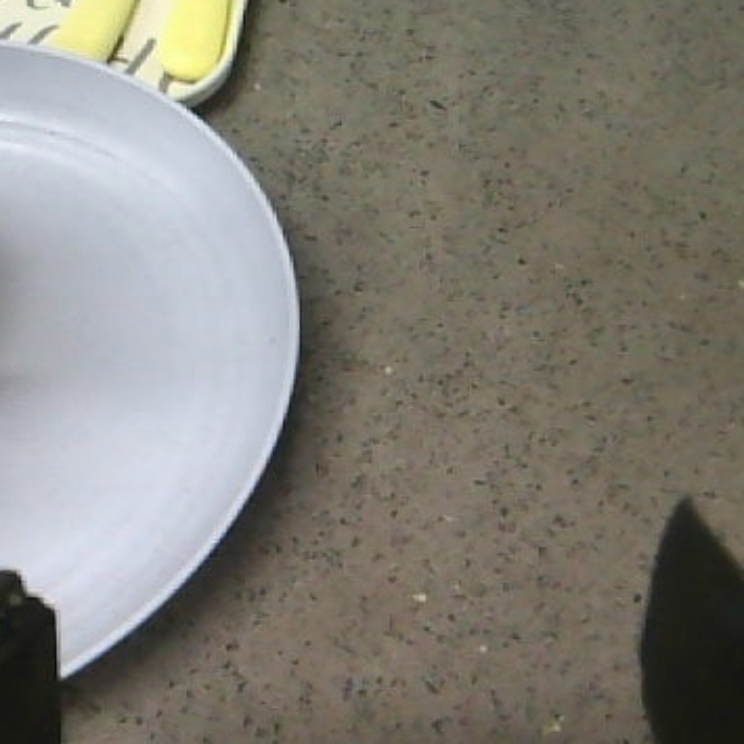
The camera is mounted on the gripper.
Lining my fingers up with the plate at (66, 420) takes a sideways move of 0.078 meters to the left.
The plate at (66, 420) lies ahead of the gripper tips, along the gripper axis, by 0.172 meters.
